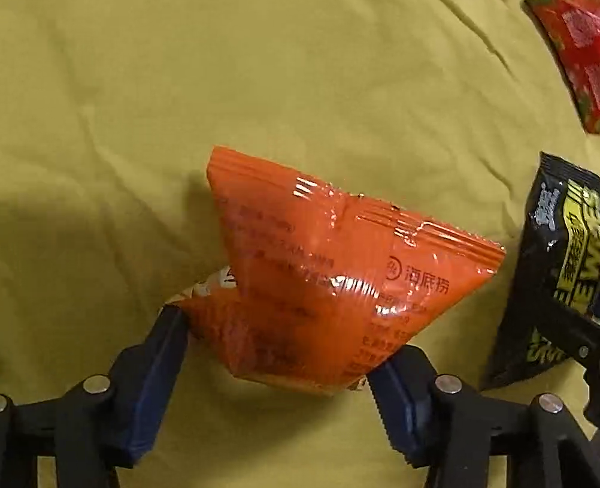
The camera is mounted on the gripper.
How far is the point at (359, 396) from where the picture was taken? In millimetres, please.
Its depth is about 120 mm.

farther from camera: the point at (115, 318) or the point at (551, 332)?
The point at (551, 332) is the more distant one.

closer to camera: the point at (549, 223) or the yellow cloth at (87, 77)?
The yellow cloth at (87, 77) is nearer.

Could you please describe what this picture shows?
A shiny orange packet sits between the dark jaws of a gripper above a wrinkled yellow cloth, with a black packet and part of a red one on the right.

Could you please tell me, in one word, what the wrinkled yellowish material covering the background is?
Cloth

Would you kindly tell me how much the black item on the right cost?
Can't tell from the photo

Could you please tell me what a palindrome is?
A palindrome is a word or phrase that reads the same forwards and backwards, such as "level".

